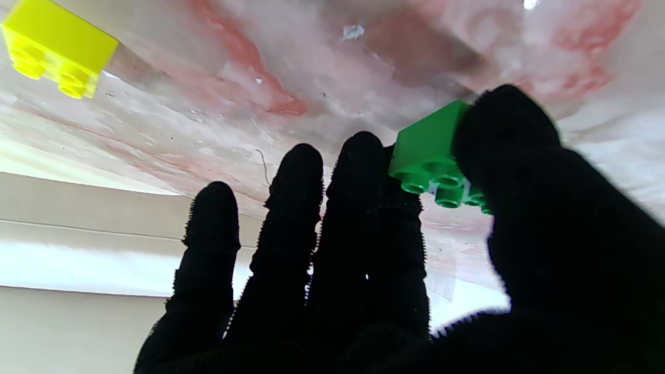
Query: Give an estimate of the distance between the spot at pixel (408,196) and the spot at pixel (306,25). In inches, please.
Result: 3.0in.
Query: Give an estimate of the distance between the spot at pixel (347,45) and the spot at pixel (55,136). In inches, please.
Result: 13.9in.
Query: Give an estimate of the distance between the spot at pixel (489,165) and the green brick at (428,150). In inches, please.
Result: 1.2in.
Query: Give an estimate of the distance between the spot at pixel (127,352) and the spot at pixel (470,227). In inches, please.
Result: 17.3in.
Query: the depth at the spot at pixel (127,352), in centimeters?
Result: 35.8cm.
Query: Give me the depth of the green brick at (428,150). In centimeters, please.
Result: 10.0cm.
